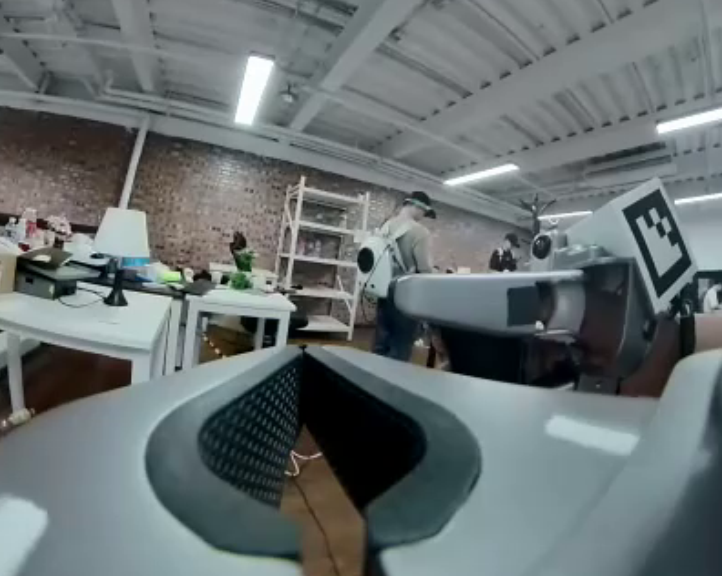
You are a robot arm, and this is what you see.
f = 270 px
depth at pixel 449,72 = 2.24 meters.
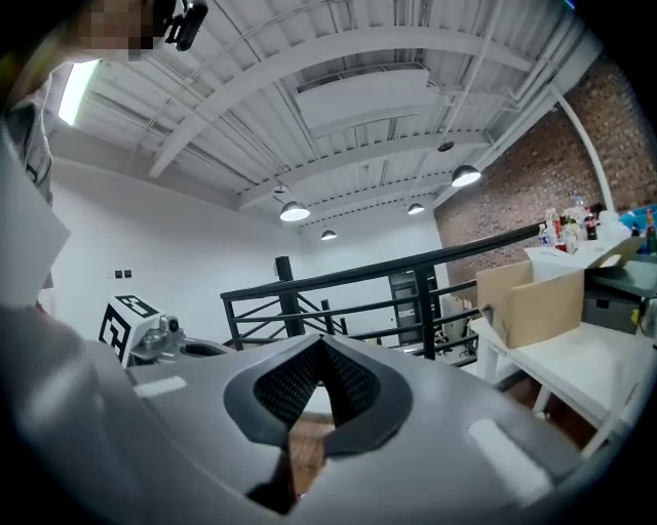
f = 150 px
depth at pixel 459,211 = 3.85 meters.
